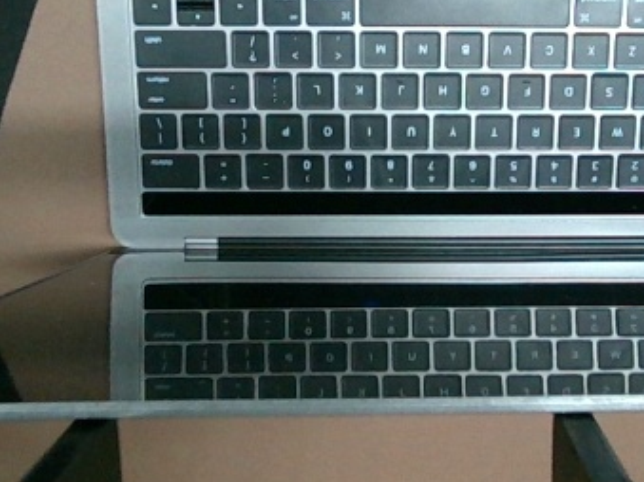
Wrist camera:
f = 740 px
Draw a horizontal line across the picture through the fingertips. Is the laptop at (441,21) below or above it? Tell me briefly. In the picture, the laptop at (441,21) is above the fingertips.
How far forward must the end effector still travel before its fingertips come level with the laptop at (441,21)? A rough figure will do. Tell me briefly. Still 169 mm.
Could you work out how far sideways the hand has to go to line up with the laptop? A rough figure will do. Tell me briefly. Approximately 35 mm right.
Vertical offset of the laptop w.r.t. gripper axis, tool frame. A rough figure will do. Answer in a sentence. Moving 104 mm up aligns it.
